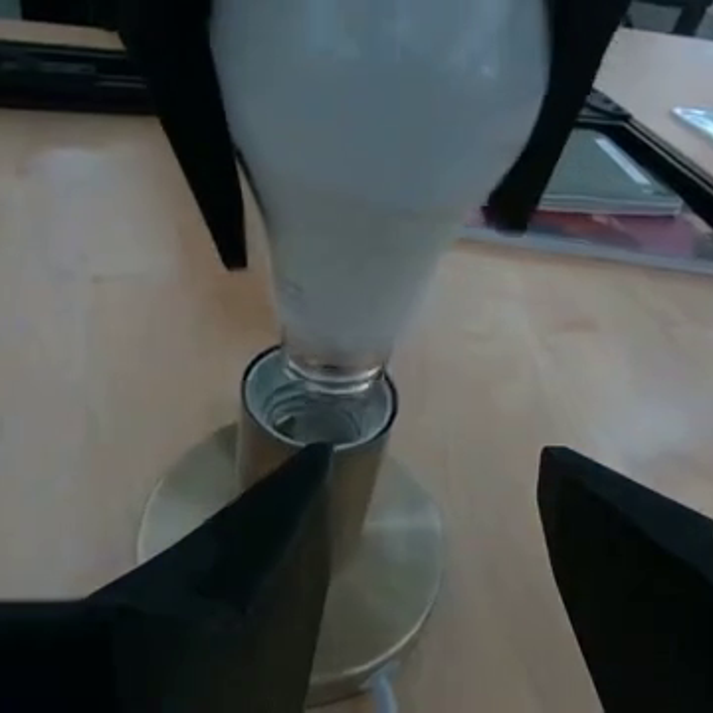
The gripper, to aim squarely at the bulb, must move in the image up.
The lateral shift required before the jaws line up with the bulb is 9 mm to the left.
Along the camera's viewing axis, the bulb is 91 mm out.
